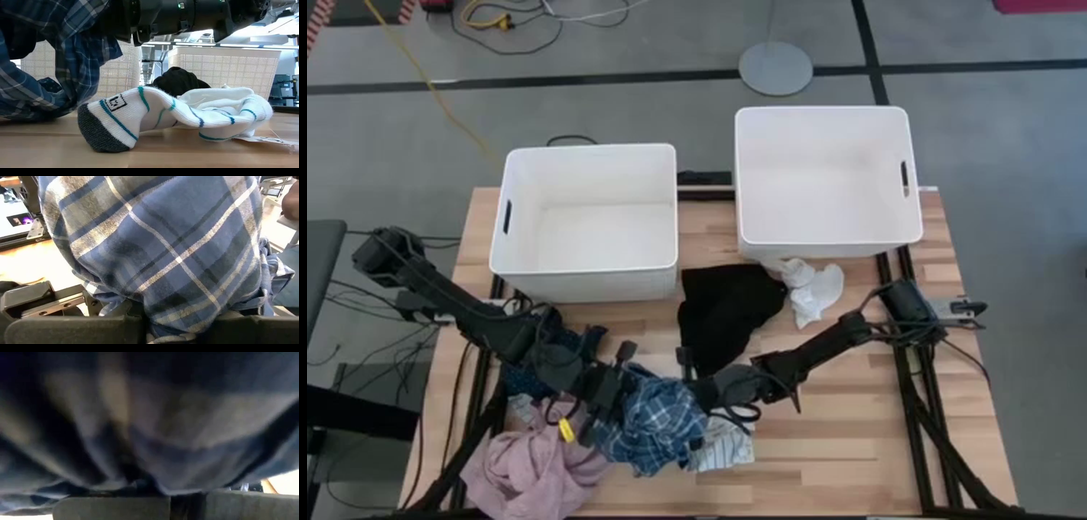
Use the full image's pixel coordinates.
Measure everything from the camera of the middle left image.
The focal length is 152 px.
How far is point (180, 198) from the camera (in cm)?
5.5
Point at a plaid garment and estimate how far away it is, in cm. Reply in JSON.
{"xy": [154, 321], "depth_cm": 6.6}
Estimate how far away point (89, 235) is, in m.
0.066
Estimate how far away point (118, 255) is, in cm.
6.4
